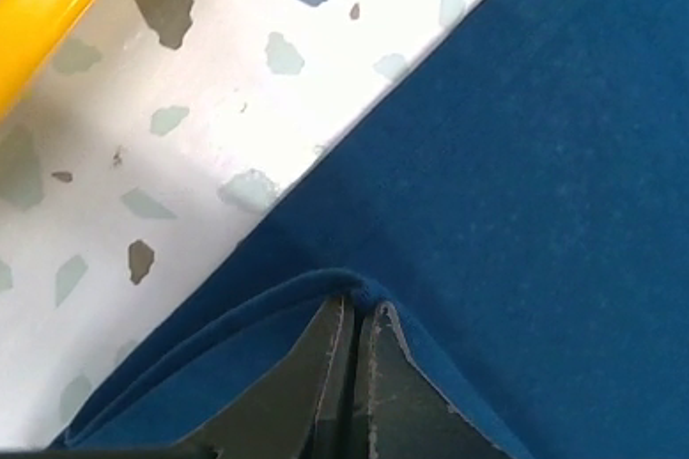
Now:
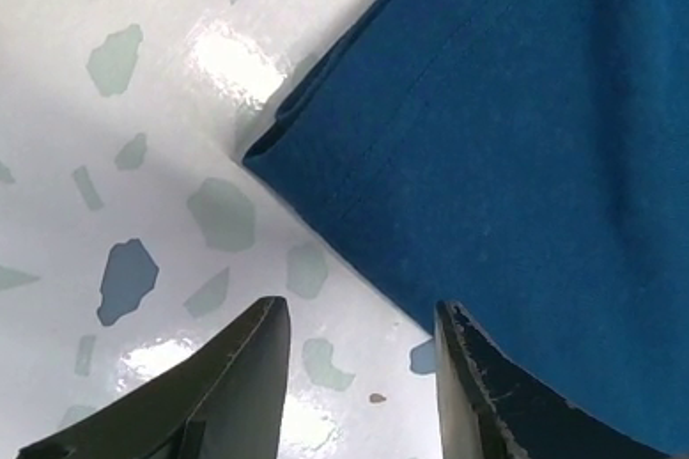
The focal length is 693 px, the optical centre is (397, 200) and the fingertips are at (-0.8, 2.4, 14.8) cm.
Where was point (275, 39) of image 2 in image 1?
[96, 332]
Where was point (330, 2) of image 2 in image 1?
[147, 297]
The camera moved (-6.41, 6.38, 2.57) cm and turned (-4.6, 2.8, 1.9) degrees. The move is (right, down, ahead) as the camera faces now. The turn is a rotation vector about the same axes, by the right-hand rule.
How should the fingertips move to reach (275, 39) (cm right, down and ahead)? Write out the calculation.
Same point in image 1: (96, 332)
Lens distortion: small
With the camera's turn undone = (96, 332) rotated by (4.6, -2.8, -1.9) degrees = (63, 288)
Disparity in y = 288 - 39 = 249 px
Pixels from centre = 288 - 200 = 88 px
Depth = (focal length * move down - pixels from centre * move ahead) / disparity = (693 * 6.38 - 88 * 2.57) / 249 = (4421.34 - 226.16) / 249 = 4195.18 / 249 = 16.8 cm
Right of the camera = (x - centre x) * depth / focal length = (275 - 397) * 16.8 / 693 = -3.0 cm
Down from the camera = (y - centre y) * depth / focal length = (39 - 200) * 16.8 / 693 = -3.9 cm
Offset = (right, down, depth) - fingertips = (-3.0, -3.9, 16.8) - (-0.8, 2.4, 14.8) = (-2.2, -6.3, 2.0) cm
Between the fingers? no
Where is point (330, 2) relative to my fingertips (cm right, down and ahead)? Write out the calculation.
Same point in image 1: (147, 297)
Lens distortion: small
With the camera's turn undone = (147, 297) rotated by (4.6, -2.8, -1.9) degrees = (113, 251)
Disparity in y = 251 - 2 = 249 px
Pixels from centre = 251 - 200 = 51 px
Depth = (focal length * move down - pixels from centre * move ahead) / disparity = (693 * 6.38 - 51 * 2.57) / 249 = (4421.34 - 131.07) / 249 = 4290.27 / 249 = 17.2 cm
Right of the camera = (x - centre x) * depth / focal length = (330 - 397) * 17.2 / 693 = -1.7 cm
Down from the camera = (y - centre y) * depth / focal length = (2 - 200) * 17.2 / 693 = -4.9 cm
Offset = (right, down, depth) - fingertips = (-1.7, -4.9, 17.2) - (-0.8, 2.4, 14.8) = (-0.9, -7.3, 2.4) cm
Between the fingers? no
